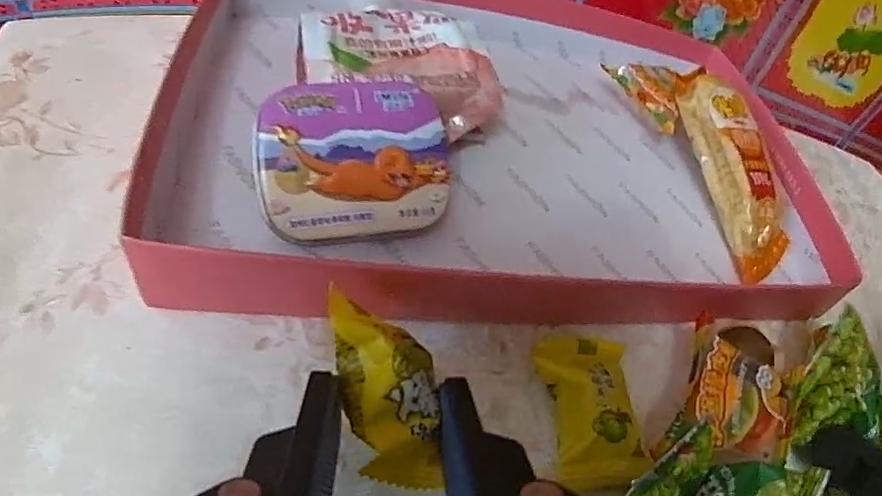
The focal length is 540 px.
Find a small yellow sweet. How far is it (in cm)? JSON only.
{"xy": [590, 409], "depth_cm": 12.6}
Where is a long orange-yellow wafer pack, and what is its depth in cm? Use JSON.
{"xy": [736, 171], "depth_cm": 19.3}
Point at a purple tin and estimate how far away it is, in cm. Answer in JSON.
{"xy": [352, 171], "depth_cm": 15.6}
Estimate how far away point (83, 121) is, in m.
0.185
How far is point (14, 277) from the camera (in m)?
0.140
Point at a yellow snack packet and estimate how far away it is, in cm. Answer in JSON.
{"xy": [392, 400], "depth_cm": 11.0}
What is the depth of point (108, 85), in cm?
19.9
